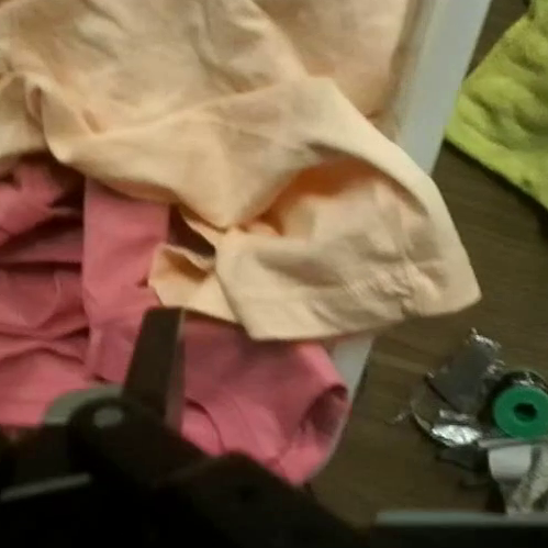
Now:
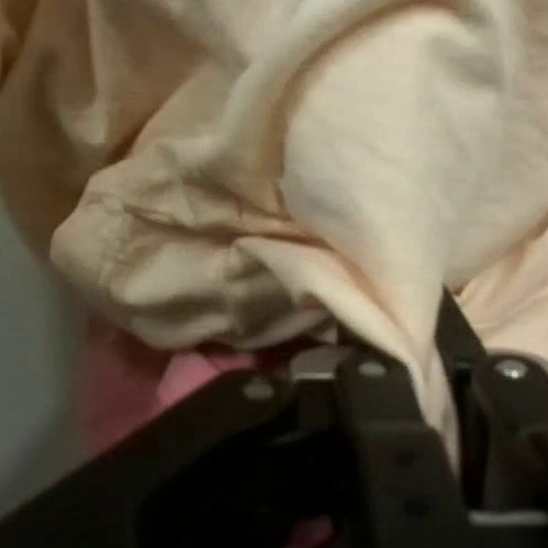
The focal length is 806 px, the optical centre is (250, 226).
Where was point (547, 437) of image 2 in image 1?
on the gripper
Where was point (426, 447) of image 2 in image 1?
on the gripper
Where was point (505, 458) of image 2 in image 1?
on the gripper
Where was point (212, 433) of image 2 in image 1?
on the gripper
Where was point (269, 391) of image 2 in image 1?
on the gripper
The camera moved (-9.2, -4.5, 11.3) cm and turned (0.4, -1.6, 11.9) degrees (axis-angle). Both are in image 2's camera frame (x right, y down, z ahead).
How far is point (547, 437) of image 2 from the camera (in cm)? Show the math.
In image 1: it moves with the camera, so can't triangulate
Estimated depth ≈ 10.2 cm
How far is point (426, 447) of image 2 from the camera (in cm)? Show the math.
In image 1: it moves with the camera, so can't triangulate
Estimated depth ≈ 10.0 cm
